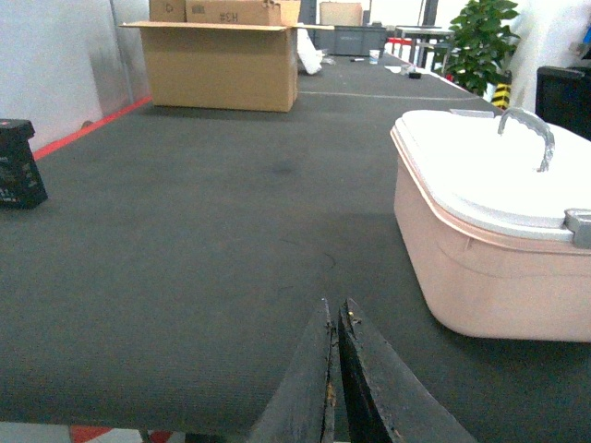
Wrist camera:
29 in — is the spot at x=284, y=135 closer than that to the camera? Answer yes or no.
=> no
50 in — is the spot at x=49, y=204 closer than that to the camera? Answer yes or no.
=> yes
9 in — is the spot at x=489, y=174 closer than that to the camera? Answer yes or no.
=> no
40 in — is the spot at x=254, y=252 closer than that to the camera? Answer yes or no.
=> yes
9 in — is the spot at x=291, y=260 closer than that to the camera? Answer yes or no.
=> no
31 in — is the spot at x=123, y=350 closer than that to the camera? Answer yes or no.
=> yes
